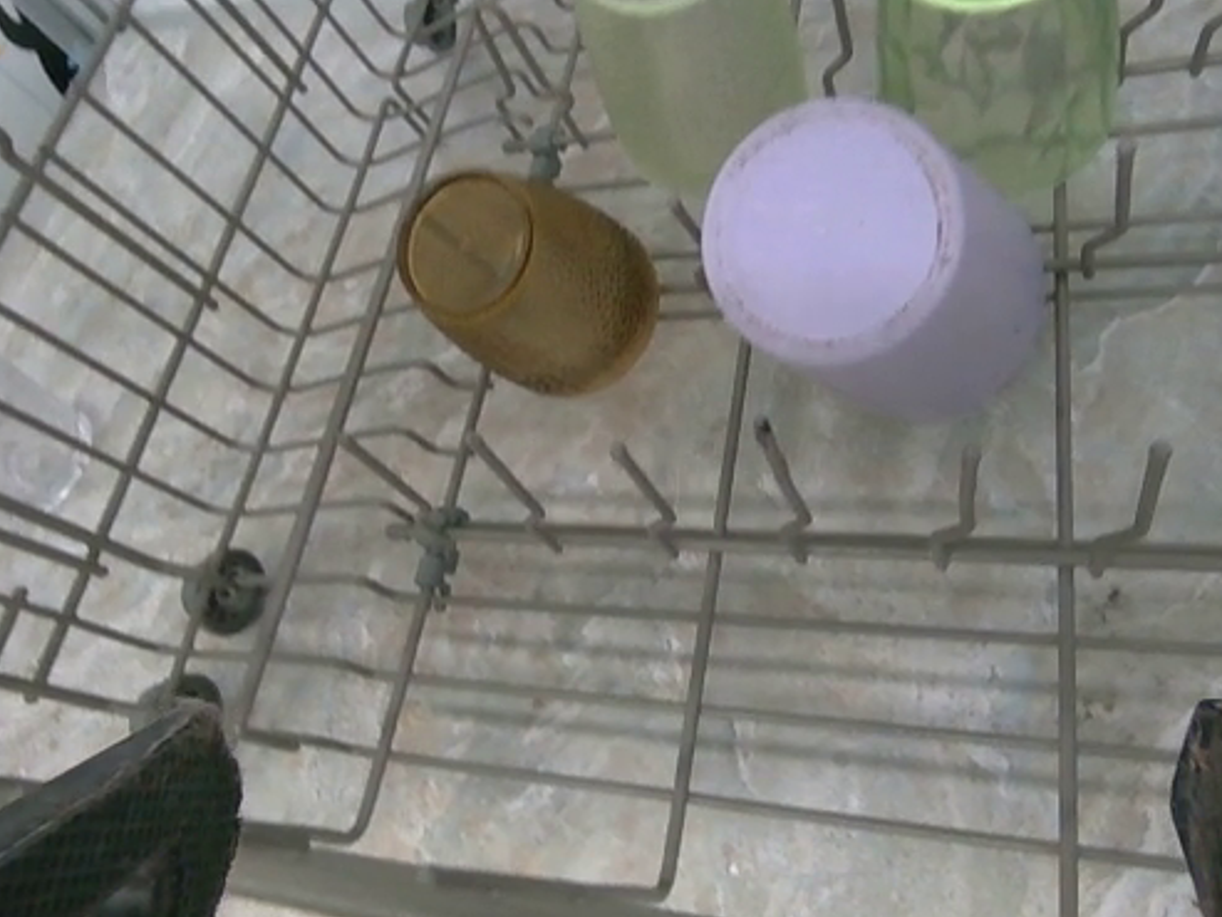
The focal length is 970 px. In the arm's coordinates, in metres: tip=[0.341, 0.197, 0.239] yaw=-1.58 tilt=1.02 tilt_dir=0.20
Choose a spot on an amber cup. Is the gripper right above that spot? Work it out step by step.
Amber cup: at (531, 278)
Spot straight below the gripper: (956, 899)
Gap right in the picture ≈ -0.096 m
Gap up in the picture ≈ 0.168 m
Picture right, in the arm's axes = (cos(yaw), sin(yaw)) = (cos(-1.58), sin(-1.58)) = (-0.009, -1.000)
Picture up, in the arm's axes = (-sin(yaw), cos(yaw)) = (1.000, -0.009)
Move = gap right × picture right + gap up × picture up = -0.096 × (-0.009, -1.000) + 0.168 × (1.000, -0.009) = (0.169, 0.094) m
Goal = tip + move = (0.341, 0.197) + (0.169, 0.094) = (0.510, 0.291) m
Length of the move = √(0.169² + 0.094²) = 0.193 m
Lined up (within 0.02 m)? 0.193 ≥ 0.02, so no
